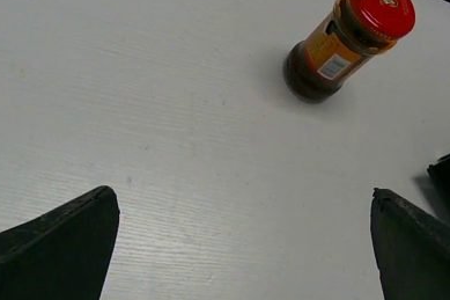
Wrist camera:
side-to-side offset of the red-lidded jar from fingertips Right 9.9cm.
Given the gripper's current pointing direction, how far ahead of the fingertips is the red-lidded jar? 24.0cm.
